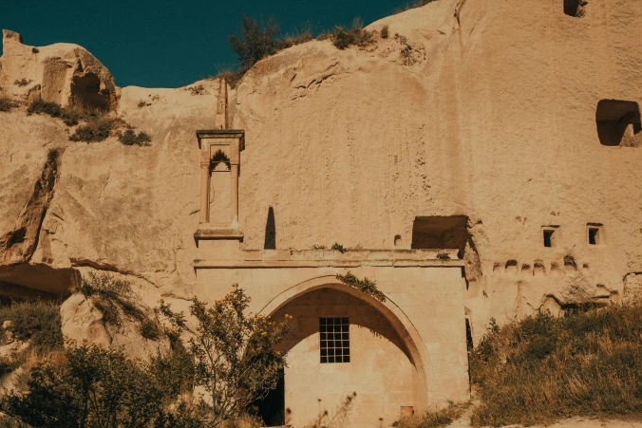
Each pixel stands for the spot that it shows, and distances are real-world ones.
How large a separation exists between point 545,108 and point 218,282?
11206mm

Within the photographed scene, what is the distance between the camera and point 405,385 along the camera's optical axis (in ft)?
57.4

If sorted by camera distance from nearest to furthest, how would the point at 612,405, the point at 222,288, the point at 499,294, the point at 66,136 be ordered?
the point at 612,405
the point at 222,288
the point at 499,294
the point at 66,136

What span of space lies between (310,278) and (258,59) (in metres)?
12.1

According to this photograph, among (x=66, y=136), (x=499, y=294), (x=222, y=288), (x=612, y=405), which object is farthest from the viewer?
(x=66, y=136)

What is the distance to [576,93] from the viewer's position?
70.4 ft

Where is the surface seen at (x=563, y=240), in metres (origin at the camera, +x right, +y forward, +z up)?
(6.87, 20.38, -0.75)

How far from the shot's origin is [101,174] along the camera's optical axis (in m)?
23.3

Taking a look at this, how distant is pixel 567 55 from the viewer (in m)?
21.7

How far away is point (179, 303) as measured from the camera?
21.2 m

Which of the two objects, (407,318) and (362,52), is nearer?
(407,318)

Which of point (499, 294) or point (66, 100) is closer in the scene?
point (499, 294)

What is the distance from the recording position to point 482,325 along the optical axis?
64.3 ft

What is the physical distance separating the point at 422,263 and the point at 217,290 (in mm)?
4951

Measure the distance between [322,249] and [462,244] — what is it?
6610mm

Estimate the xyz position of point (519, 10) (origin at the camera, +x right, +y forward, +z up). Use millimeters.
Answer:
(6020, 21674, 6153)

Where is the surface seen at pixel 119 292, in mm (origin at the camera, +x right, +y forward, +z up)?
(-5998, 21066, -2343)

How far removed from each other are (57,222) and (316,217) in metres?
8.23

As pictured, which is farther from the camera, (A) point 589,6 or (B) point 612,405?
(A) point 589,6

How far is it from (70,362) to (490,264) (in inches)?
496

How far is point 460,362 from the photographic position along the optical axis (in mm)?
16850

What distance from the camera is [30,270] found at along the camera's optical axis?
73.5 feet

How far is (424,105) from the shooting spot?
894 inches
